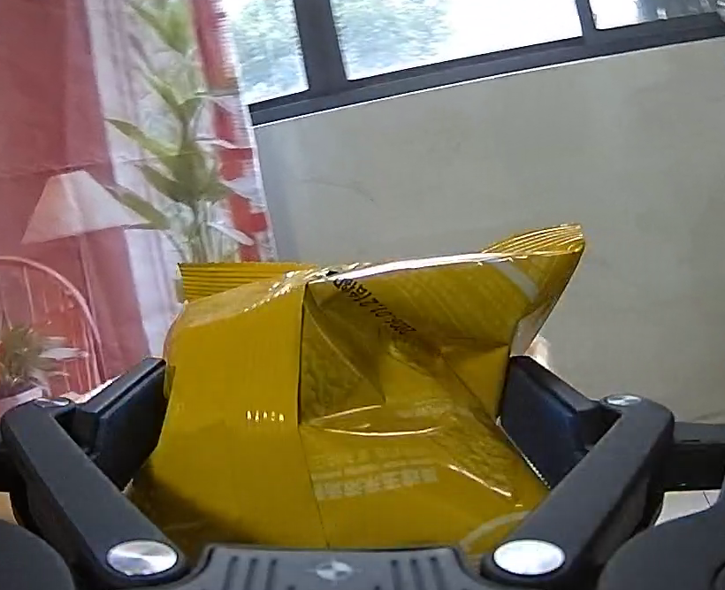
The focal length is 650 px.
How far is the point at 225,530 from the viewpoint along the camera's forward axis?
0.109m

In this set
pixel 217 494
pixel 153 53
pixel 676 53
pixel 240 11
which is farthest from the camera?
pixel 240 11

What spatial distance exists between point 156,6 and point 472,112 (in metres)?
0.811

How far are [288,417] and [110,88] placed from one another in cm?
130.1

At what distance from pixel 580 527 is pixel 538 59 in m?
1.755

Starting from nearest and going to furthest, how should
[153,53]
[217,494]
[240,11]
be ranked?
[217,494]
[153,53]
[240,11]

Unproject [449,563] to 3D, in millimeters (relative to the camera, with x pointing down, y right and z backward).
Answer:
(26, 8, -60)

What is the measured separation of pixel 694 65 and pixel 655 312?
2.086 feet

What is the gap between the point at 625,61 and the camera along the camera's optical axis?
1481 mm

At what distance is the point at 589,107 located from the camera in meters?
1.525

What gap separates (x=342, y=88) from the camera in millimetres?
1786

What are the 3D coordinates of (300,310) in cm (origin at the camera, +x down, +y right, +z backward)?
(0.3, -1.1, -12.0)

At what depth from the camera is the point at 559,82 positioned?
60.27 inches

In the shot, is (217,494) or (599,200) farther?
(599,200)

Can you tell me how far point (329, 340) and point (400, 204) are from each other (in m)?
1.585

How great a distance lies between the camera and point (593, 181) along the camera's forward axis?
156.1 centimetres

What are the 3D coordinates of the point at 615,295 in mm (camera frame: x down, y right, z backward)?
(13, 647, -1607)

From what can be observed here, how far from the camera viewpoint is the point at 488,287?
0.405ft

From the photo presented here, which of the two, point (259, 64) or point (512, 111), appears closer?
point (512, 111)

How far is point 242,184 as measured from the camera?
1499 millimetres

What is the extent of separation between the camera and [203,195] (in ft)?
4.626

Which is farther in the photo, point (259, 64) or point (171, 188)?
point (259, 64)

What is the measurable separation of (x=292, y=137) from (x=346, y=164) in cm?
16.7
